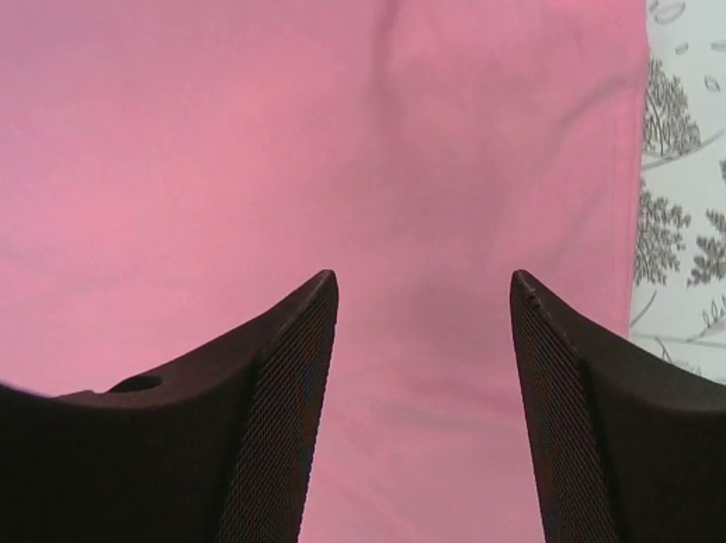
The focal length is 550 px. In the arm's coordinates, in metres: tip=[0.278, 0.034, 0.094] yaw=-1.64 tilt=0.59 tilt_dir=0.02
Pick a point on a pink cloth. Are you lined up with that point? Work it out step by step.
Pink cloth: at (256, 79)
Going straight down, the gripper lands at: (437, 203)
Gap right in the image ≈ -0.072 m
Gap up in the image ≈ 0.050 m
Image right, in the arm's axes = (cos(yaw), sin(yaw)) = (cos(-1.64), sin(-1.64)) = (-0.069, -0.998)
Image up, in the arm's axes = (-sin(yaw), cos(yaw)) = (0.998, -0.069)
Move = gap right × image right + gap up × image up = -0.072 × (-0.069, -0.998) + 0.050 × (0.998, -0.069) = (0.055, 0.068) m
Goal = tip + move = (0.278, 0.034) + (0.055, 0.068) = (0.333, 0.102) m
Distance to move = √(0.055² + 0.068²) = 0.087 m
Lined up (within 0.02 m)? 0.087 ≥ 0.02, so no
